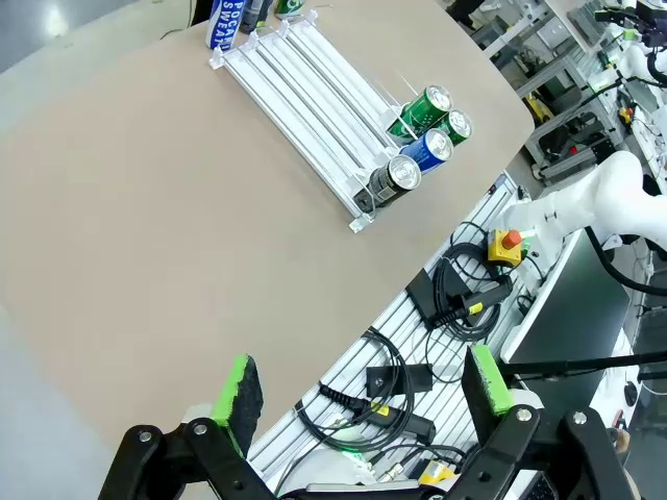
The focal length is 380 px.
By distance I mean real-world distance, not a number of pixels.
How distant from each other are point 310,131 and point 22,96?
153.0 centimetres

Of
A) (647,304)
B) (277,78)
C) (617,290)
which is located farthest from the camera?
(647,304)

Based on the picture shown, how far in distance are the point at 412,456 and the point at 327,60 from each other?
0.785m

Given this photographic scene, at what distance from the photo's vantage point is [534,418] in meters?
0.088

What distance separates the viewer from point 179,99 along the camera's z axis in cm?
52.5

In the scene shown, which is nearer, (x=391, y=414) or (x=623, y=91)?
(x=391, y=414)

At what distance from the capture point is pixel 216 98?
0.550 metres

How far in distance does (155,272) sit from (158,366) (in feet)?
0.407

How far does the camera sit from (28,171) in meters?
0.412

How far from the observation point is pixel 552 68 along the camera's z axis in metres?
1.696

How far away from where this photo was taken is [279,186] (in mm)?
561

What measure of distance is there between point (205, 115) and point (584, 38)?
2.153m

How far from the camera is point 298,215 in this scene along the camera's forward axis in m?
0.564

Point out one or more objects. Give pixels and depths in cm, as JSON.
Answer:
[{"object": "rack", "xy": [313, 104], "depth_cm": 61.1}, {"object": "red stop button", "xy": [508, 239], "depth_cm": 81.5}]

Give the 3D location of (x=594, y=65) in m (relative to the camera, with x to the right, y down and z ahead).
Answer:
(1.688, -1.224, 1.794)

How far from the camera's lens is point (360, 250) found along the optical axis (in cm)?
59.3

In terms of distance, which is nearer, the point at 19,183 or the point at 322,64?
the point at 19,183

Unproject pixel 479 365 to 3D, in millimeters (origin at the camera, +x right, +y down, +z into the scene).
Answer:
(50, 38, 119)
